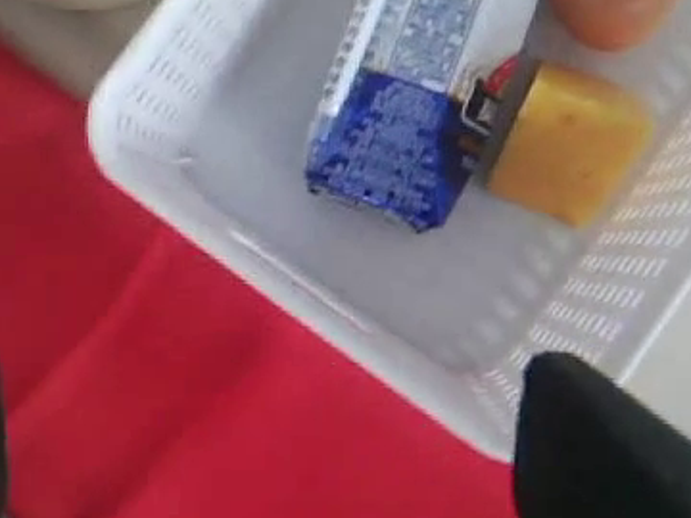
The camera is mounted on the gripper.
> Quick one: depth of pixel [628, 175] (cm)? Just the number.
31.8
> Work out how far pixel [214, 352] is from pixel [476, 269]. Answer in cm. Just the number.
9.1
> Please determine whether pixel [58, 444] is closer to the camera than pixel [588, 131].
no
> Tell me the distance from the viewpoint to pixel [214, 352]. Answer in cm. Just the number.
31.4
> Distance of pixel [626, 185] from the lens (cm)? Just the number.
31.7
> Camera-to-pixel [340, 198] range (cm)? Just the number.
28.5
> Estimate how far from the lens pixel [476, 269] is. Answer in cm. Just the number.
31.9
